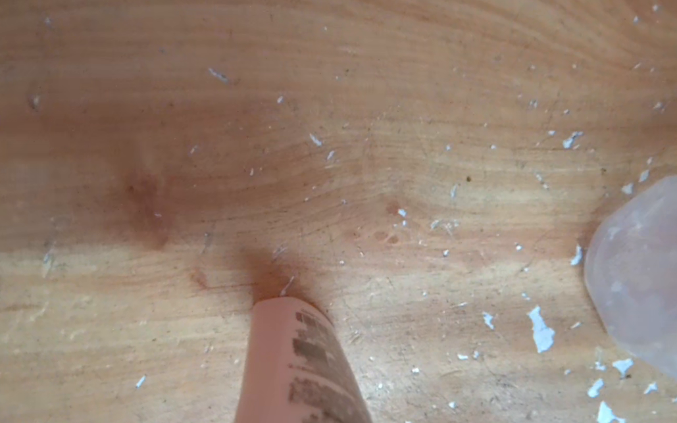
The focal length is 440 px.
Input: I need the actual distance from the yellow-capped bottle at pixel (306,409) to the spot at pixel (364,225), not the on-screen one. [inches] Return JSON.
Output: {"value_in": 3.7}
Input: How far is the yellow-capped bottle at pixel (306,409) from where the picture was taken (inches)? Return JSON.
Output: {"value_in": 3.4}
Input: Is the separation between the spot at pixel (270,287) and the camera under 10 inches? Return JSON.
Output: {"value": true}
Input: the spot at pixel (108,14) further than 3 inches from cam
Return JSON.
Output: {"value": true}
